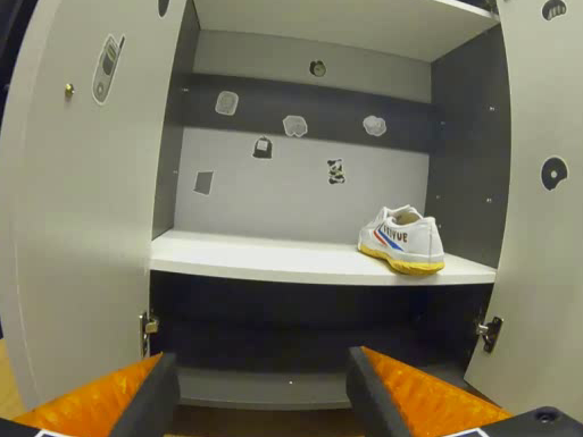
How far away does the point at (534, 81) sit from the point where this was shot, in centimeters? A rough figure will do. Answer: 38 centimeters
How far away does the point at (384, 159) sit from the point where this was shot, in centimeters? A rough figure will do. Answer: 71 centimeters
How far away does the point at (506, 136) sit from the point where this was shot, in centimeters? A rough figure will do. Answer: 46 centimeters
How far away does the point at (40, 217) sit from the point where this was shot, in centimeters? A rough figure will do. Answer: 15 centimeters
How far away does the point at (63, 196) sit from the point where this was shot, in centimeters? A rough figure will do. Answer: 17 centimeters
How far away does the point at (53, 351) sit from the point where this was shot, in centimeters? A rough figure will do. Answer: 16 centimeters
